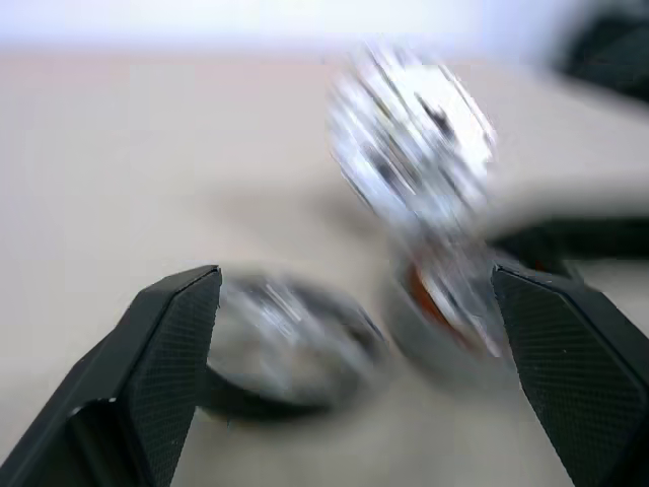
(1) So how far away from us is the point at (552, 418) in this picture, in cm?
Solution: 7.8 cm
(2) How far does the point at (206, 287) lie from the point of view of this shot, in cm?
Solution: 9.2 cm
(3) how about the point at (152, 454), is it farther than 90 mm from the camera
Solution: no
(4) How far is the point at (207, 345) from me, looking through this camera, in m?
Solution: 0.094 m
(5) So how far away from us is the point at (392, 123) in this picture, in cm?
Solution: 21.5 cm
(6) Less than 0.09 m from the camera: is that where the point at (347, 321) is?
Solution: no
